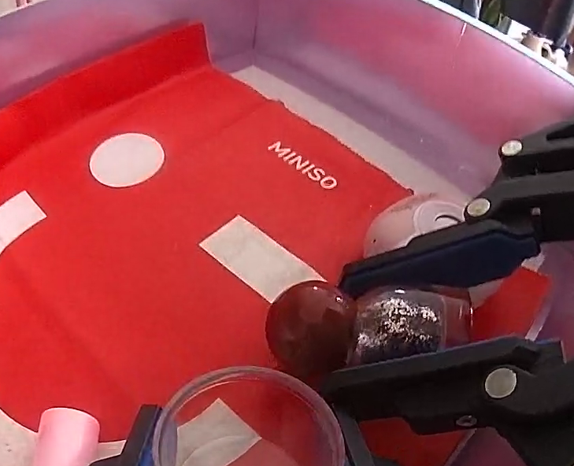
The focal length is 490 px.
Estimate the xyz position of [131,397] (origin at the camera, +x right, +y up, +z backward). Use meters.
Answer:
(-0.045, -0.048, -0.131)

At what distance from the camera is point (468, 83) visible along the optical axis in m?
0.202

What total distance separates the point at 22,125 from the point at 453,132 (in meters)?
0.195

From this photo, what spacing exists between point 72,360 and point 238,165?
0.346 feet

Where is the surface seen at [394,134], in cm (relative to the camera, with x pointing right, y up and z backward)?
(5.4, 5.0, -23.9)

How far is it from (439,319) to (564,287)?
96mm

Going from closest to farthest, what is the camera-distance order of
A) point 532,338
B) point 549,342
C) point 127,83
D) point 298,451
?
point 549,342, point 298,451, point 532,338, point 127,83

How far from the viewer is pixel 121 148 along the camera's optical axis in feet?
0.660

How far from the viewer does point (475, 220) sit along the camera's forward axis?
128 millimetres

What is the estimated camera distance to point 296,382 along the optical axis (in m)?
0.109

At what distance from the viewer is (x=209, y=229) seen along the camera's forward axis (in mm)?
179

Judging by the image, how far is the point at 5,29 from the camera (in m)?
0.160

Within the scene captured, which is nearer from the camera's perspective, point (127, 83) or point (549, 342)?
point (549, 342)

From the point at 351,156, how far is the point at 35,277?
5.52 inches

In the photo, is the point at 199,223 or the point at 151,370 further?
the point at 199,223

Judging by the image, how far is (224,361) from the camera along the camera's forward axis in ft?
0.471

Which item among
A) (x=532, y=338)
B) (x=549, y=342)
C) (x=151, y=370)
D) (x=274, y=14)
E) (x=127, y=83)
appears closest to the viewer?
(x=549, y=342)

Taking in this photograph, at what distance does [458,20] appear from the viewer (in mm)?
189

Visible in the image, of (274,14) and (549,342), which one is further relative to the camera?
(274,14)

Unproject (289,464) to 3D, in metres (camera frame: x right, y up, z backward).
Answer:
(0.001, -0.061, -0.118)

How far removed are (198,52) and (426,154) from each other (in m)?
0.126

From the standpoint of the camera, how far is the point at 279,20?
259 mm

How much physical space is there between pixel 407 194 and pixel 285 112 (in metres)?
0.071
